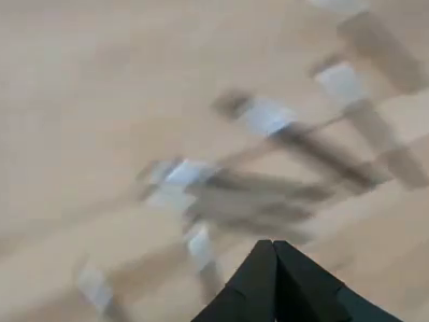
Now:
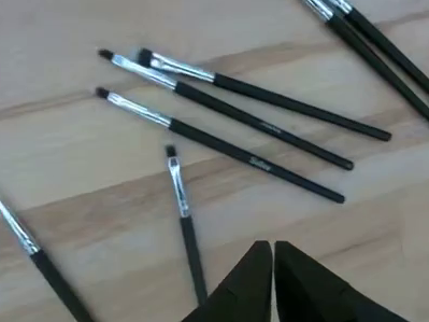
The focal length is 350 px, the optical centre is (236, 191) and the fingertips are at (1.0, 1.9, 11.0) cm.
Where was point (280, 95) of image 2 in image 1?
[254, 179]
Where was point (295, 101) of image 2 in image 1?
[265, 181]
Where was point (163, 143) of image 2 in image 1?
[180, 224]
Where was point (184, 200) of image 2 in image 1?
[203, 257]
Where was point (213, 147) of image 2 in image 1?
[216, 218]
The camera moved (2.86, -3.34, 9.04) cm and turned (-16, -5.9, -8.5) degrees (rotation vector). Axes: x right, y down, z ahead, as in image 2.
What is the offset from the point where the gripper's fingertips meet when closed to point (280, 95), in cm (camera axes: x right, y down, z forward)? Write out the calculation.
Same point in image 1: (254, 179)
Lens distortion: small
Corrected for the turn = (254, 179) rotated by (16, 5.9, 8.5) degrees = (302, 83)
Shift in x = 302 - 280 = 22 px
Pixels from centre = 302 - 236 = 66 px
Depth = (focal length * move right - pixels from centre * move ahead) / shift = (350 * 2.86 - 66 * 9.04) / 22 = (1001 - 596.64) / 22 = 404.36 / 22 = 18.4 cm
Right of the camera = (x - centre x) * depth / focal length = (280 - 236) * 18.4 / 350 = 2.3 cm
Down from the camera = (y - centre y) * depth / focal length = (95 - 191) * 18.4 / 350 = -5.0 cm
From the fingertips = (right, down, depth) - fingertips = (2.3, -5.0, 18.4) - (1.0, 1.9, 11.0) = (1.3, -6.9, 7.4) cm
Between the fingers? no
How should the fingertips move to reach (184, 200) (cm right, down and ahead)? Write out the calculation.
Same point in image 1: (203, 257)
Lens distortion: small
Corrected for the turn = (203, 257) rotated by (16, 5.9, 8.5) degrees = (237, 156)
Shift in x = 237 - 184 = 53 px
Pixels from centre = 237 - 236 = 1 px
Depth = (focal length * move right - pixels from centre * move ahead) / shift = (350 * 2.86 - 1 * 9.04) / 53 = (1001 - 9.04) / 53 = 991.96 / 53 = 18.7 cm
Right of the camera = (x - centre x) * depth / focal length = (184 - 236) * 18.7 / 350 = -2.8 cm
Down from the camera = (y - centre y) * depth / focal length = (200 - 191) * 18.7 / 350 = 0.5 cm
From the fingertips = (right, down, depth) - fingertips = (-2.8, 0.5, 18.7) - (1.0, 1.9, 11.0) = (-3.8, -1.4, 7.7) cm
Between the fingers? no
